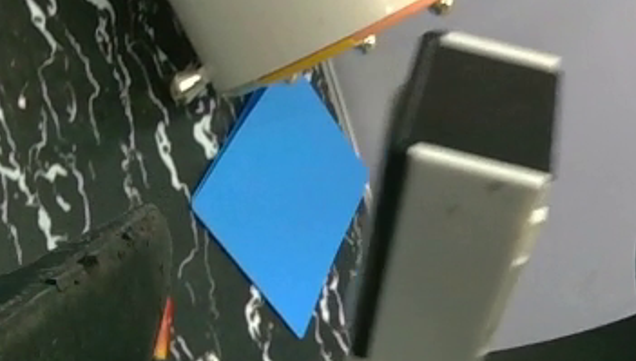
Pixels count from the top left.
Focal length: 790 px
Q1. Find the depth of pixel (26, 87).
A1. Looks like 20.4 in.

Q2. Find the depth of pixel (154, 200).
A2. Looks like 23.1 in.

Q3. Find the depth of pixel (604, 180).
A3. Looks like 31.3 in.

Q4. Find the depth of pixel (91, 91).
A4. Looks like 22.2 in.

